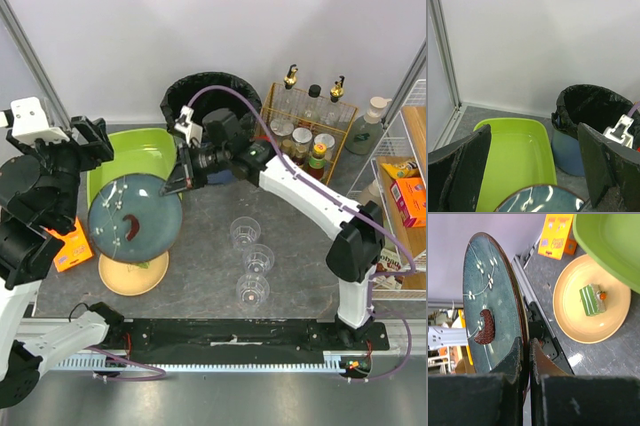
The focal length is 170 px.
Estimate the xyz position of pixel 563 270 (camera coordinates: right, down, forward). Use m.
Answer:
(0.075, -0.124, 0.435)

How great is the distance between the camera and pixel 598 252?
0.325 meters

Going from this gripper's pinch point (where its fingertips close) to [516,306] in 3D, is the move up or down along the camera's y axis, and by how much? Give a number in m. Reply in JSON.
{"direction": "up", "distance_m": 0.028}

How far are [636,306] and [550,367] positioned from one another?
0.316 m

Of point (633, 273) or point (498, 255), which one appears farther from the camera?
point (633, 273)

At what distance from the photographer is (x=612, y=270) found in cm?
28.7

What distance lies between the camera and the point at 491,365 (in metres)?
0.231

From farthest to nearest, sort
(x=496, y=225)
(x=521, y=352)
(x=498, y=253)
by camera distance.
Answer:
(x=496, y=225), (x=498, y=253), (x=521, y=352)

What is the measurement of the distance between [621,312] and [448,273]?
0.563 metres

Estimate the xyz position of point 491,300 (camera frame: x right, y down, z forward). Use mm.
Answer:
(-51, -24, 206)

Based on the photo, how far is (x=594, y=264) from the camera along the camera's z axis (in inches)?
15.29

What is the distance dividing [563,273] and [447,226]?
13.95 inches

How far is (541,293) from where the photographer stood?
21.70 inches

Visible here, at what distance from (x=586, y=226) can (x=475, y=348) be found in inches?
12.50

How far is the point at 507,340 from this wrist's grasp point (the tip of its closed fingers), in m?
0.040

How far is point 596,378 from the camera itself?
0.111 feet

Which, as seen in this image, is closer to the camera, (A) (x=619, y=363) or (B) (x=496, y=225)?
(A) (x=619, y=363)

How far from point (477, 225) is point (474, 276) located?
369 millimetres

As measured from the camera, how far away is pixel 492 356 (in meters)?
0.227

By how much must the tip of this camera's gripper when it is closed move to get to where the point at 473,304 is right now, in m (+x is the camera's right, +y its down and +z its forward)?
(-0.086, -0.042, 0.110)

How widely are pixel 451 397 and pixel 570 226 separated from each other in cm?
44.6

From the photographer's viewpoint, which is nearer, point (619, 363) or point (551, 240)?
point (619, 363)

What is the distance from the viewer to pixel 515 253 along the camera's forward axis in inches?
25.65

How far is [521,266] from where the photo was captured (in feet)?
2.102

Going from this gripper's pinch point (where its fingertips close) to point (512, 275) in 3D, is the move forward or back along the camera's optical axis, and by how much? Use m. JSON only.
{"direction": "back", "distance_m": 0.026}

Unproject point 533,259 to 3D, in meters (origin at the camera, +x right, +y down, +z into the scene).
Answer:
(-0.001, -0.204, 0.579)

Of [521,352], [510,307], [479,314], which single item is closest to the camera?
[521,352]
